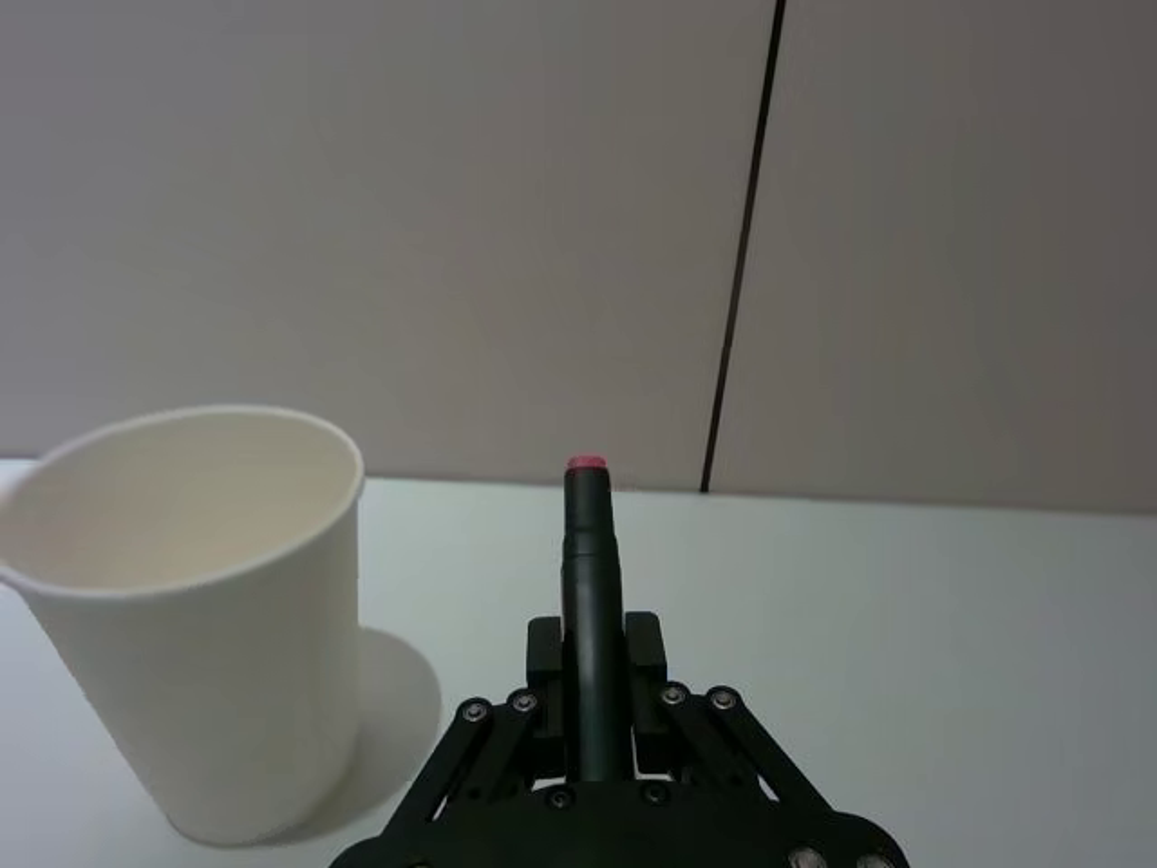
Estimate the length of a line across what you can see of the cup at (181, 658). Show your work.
Actual size ≈ 12.9 cm
Edge pixels: (181, 411), (181, 830)
Apparent size = 830 - 411 = 419 px
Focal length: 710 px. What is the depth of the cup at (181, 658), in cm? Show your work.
Distance = focal length × actual size / apparent size = 710 × 12.9 / 419 = 21.9 cm
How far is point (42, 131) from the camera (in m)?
0.31
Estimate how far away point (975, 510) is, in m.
0.37
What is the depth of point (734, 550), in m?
0.35
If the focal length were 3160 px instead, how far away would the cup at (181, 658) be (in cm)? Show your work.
Distance = focal length × actual size / apparent size = 3160 × 12.9 / 419 = 97.3 cm
